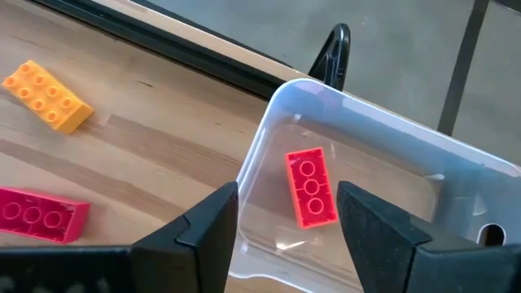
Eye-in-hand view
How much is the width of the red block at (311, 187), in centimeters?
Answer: 3.4 centimeters
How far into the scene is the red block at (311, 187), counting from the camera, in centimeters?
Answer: 23.1 centimeters
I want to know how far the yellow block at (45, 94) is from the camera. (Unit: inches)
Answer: 8.9 inches
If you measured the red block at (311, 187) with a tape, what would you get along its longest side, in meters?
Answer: 0.065 meters
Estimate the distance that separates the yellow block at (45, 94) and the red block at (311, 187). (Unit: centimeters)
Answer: 24.6 centimeters
